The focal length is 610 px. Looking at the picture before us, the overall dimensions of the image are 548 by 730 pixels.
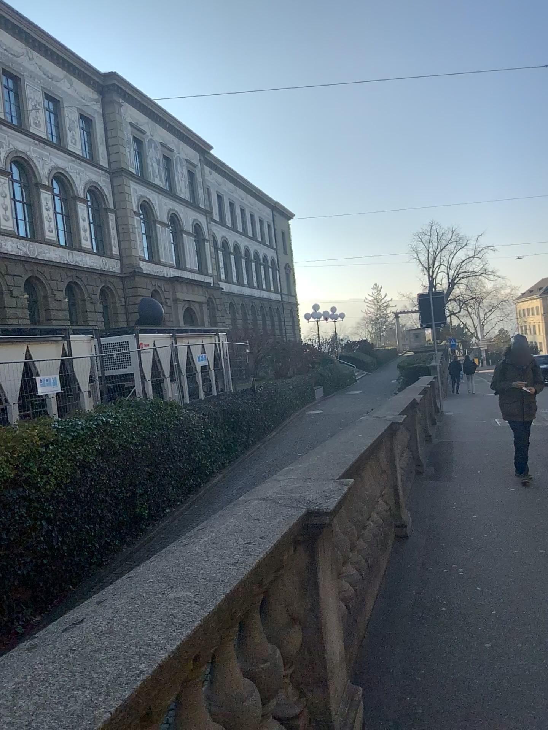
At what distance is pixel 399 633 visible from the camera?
3.45m

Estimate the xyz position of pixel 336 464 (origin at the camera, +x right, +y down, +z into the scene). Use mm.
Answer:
(337, 567, 3188)

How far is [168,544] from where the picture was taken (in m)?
1.78

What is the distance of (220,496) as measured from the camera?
96.0 inches

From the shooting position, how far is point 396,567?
461 centimetres

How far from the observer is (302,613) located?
2.32 m

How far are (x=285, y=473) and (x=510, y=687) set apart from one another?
1.48m

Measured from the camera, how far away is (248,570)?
162cm

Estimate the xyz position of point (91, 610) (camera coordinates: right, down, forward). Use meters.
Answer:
(-0.39, 0.55, 1.31)

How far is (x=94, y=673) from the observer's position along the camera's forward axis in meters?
1.04

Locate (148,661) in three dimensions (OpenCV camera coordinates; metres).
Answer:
(-0.22, 0.55, 1.09)

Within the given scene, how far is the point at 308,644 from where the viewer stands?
7.56ft

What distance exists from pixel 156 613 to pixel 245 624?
0.72 meters

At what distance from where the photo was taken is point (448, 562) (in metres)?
4.68
